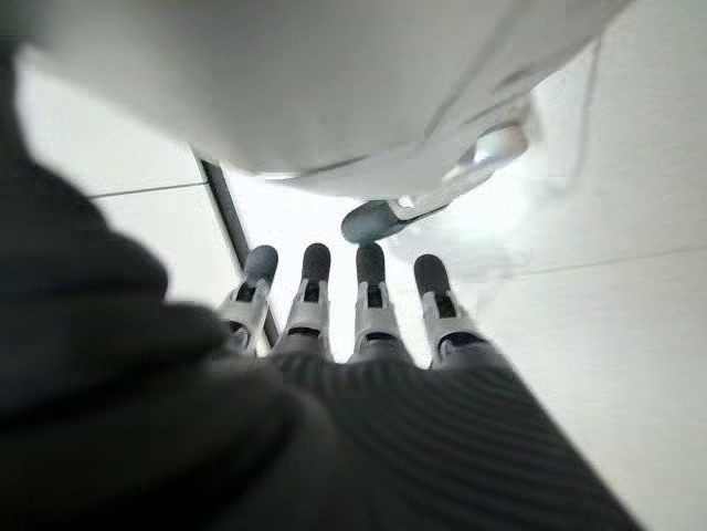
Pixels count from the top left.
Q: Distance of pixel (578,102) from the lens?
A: 0.550 m.
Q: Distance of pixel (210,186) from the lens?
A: 0.655 m.
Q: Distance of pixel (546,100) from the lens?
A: 0.557 m.
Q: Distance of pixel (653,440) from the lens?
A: 0.605 m.
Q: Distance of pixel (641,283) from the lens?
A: 0.574 m.
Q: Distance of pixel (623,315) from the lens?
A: 0.586 m.
